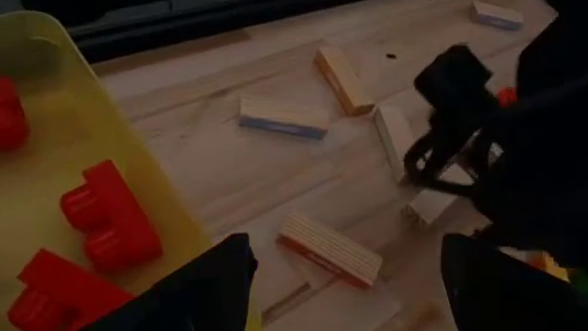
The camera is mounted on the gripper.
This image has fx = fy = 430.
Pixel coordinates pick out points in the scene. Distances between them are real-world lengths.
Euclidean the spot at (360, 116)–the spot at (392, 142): 4.4 cm
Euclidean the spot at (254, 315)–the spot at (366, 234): 14.5 cm
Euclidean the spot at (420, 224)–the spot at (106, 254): 23.8 cm
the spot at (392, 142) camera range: 38.0 cm
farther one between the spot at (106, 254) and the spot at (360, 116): the spot at (360, 116)
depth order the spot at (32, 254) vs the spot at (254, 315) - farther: the spot at (32, 254)
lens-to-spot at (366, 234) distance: 33.7 cm
